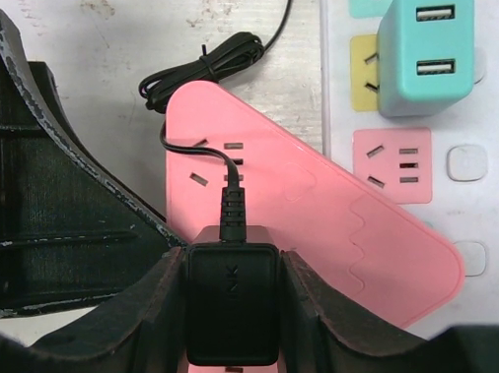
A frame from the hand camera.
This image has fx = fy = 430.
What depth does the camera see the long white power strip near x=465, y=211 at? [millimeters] 180 millimeters
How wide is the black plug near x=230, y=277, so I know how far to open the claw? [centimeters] 2.7 centimeters
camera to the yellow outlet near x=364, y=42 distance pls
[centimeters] 18.9 centimeters
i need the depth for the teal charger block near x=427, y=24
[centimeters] 14.1 centimeters
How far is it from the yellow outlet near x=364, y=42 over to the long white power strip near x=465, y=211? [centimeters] 8.5 centimeters
